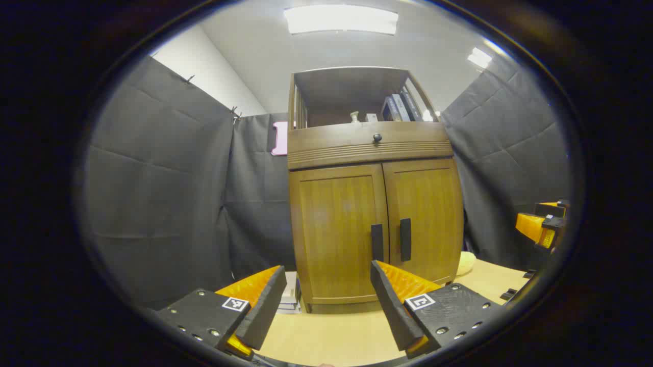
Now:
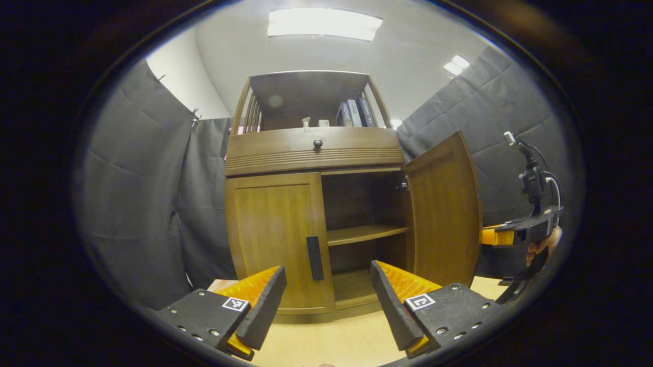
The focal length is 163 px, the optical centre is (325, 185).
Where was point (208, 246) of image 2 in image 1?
[253, 240]
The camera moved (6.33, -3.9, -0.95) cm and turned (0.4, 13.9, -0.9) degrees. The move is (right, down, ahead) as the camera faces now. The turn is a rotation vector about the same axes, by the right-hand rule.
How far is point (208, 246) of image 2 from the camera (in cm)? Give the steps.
In image 1: (253, 240)
Lens distortion: too large to triangulate
Estimated depth ≈ 63.1 cm
